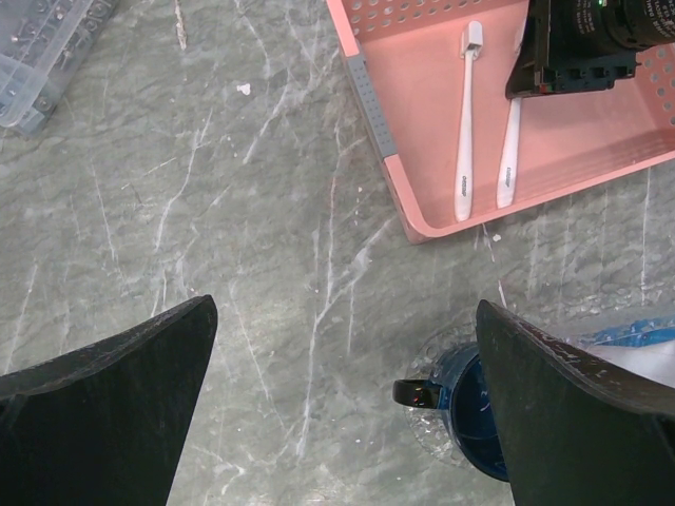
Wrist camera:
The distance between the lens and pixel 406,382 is 30.2 cm.
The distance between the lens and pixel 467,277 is 38.9 cm.
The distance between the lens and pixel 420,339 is 38.0 cm.
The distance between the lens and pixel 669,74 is 38.7 cm.
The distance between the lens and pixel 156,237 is 38.5 cm.
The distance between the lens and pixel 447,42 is 41.9 cm.
